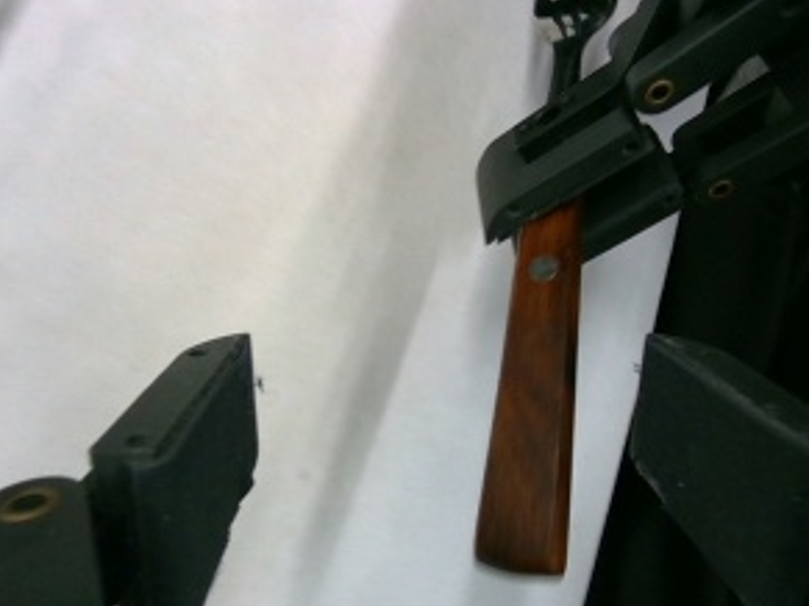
The true width of the wooden handle @ (521, 532) is 1.4 cm.
In this image, the depth of the wooden handle @ (521, 532) is roughly 10.7 cm.
